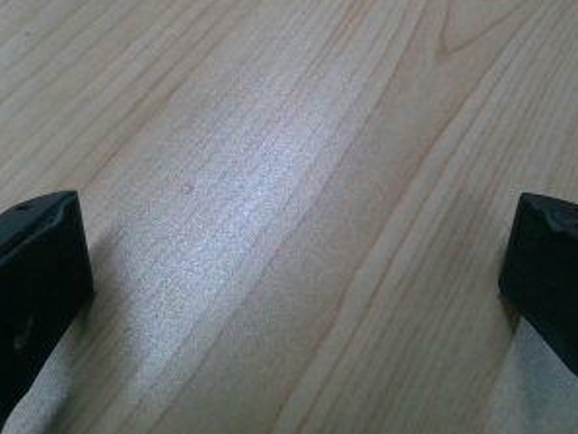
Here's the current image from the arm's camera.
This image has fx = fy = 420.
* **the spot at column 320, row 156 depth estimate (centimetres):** 11
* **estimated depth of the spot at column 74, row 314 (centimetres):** 8
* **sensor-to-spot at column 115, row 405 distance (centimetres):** 9
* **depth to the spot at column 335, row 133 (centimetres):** 11
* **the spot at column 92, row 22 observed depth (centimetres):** 12
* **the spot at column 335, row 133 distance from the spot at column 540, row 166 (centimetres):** 5
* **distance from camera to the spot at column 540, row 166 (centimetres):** 11
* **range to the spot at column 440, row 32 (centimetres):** 13
